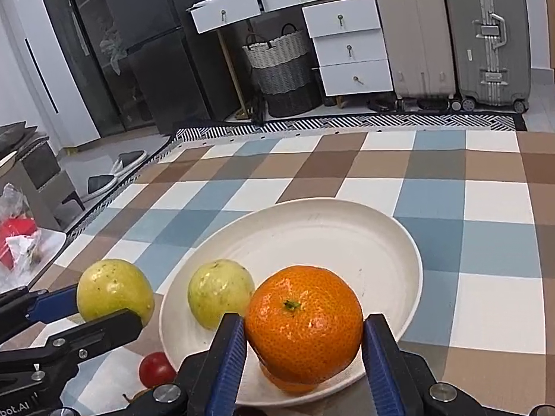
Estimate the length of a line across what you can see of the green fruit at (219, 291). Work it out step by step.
True size: about 5.6 cm
Endpoints: (189, 306), (251, 276)
Size in pixels = sqrt((251 - 189)^2 + (306 - 276)^2) = 69 px
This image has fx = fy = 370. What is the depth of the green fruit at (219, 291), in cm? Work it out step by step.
Distance = focal length * true size / size in pixels = 370 * 5.6 / 69 = 30.0 cm
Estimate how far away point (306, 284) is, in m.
0.125
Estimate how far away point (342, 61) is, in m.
1.837
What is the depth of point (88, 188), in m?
2.059
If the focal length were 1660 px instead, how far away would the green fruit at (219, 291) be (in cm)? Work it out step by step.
Distance = focal length * true size / size in pixels = 1660 * 5.6 / 69 = 134.7 cm
